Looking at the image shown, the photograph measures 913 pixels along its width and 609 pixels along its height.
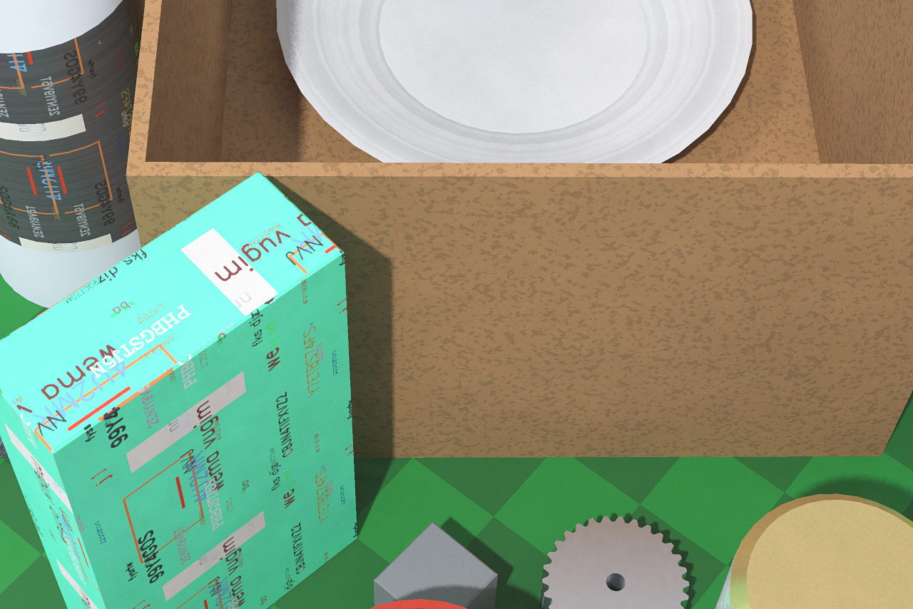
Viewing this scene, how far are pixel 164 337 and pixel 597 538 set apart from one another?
208 mm

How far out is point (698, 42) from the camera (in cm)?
74.5

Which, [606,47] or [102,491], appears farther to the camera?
[606,47]

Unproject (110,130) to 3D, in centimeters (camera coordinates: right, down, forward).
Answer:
(-12.0, -6.0, 60.1)

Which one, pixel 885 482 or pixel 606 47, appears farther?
pixel 606 47

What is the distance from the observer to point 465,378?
60.0cm

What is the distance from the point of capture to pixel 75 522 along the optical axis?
475mm

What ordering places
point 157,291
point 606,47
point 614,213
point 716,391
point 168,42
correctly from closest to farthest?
1. point 157,291
2. point 614,213
3. point 168,42
4. point 716,391
5. point 606,47

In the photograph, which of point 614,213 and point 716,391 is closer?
point 614,213

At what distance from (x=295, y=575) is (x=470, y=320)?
116 mm

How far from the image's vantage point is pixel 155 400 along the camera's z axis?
459 mm

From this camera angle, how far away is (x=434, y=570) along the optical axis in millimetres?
589

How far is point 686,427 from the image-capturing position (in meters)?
0.631

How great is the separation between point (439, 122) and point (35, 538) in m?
0.238

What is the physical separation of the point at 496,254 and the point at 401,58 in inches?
9.05

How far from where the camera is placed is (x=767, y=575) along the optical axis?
49.0cm

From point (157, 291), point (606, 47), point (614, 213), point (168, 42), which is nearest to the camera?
point (157, 291)

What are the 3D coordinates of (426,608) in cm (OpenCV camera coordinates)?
(-0.9, 9.2, 52.7)

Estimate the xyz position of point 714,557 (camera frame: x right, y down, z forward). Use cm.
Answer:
(9.3, 9.1, 62.7)

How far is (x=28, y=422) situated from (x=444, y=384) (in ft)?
0.620

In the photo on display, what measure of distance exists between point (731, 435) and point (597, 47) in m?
0.201

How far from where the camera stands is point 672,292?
21.96 inches

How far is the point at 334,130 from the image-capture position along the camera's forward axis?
72.8cm
